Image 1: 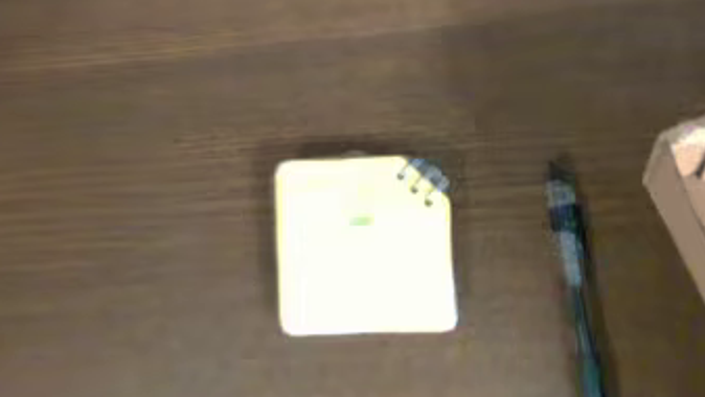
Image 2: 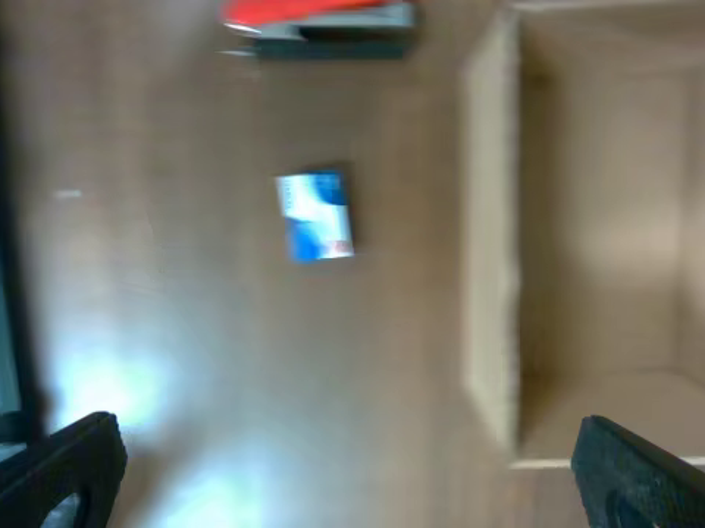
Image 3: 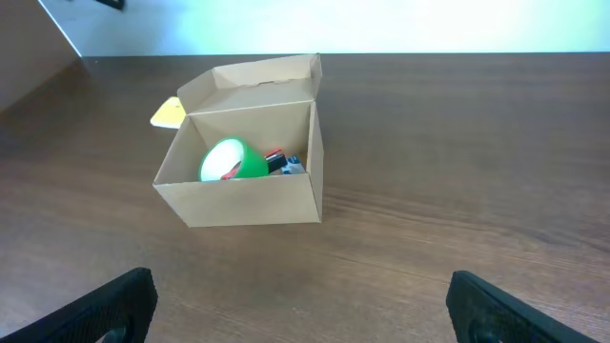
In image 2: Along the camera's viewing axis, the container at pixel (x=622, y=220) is 29.3 centimeters out.
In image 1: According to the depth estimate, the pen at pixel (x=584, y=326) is 31.9 centimeters from the camera.
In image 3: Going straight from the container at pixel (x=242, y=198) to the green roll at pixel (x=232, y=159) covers 6.7 centimeters.
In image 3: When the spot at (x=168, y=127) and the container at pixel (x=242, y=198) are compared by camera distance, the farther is the spot at (x=168, y=127).
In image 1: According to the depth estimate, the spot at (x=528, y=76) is 33.4 centimeters from the camera.
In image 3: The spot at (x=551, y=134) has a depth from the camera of 44.2 centimeters.
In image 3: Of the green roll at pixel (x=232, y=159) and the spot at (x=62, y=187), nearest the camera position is the green roll at pixel (x=232, y=159).
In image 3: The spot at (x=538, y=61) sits 56.0 centimeters from the camera.
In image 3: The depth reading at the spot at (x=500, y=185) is 40.1 centimeters.
